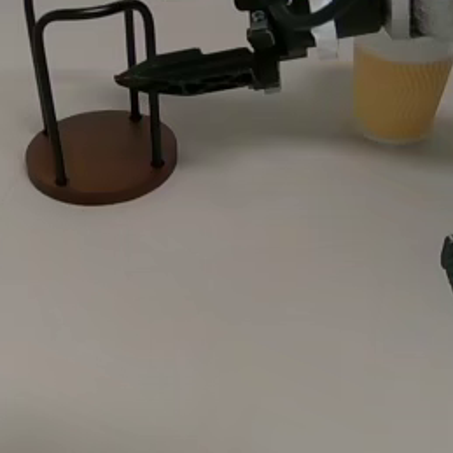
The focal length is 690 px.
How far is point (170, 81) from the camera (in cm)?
36.1
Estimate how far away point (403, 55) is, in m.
0.417
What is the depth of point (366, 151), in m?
0.450
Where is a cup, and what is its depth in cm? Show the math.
Pixel: (397, 74)
Edges: (354, 83), (442, 95)
Size in the image = √((442 - 354)² + (95 - 83)²) = 89 px
Physical size ≈ 5.5 cm
Depth = focal length × physical size / size in the image = 690 × 5.5 / 89 = 42.6 cm
